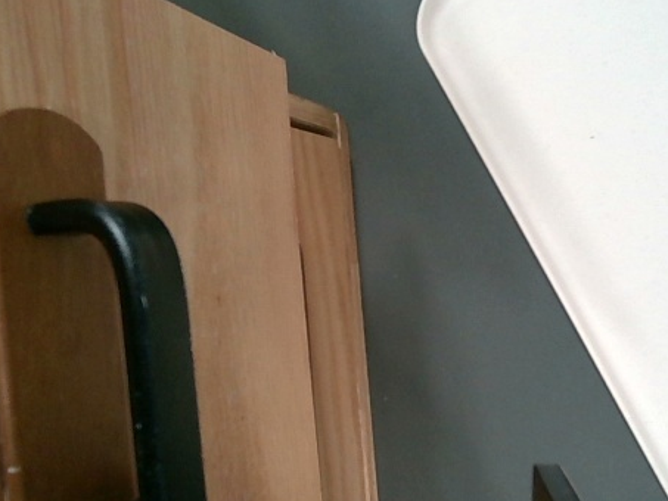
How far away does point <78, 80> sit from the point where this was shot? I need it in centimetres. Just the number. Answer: 17
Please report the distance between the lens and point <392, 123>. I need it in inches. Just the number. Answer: 15
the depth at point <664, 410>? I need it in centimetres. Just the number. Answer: 30
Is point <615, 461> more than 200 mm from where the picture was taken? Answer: Yep
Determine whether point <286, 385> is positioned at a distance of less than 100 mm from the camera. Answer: Nope
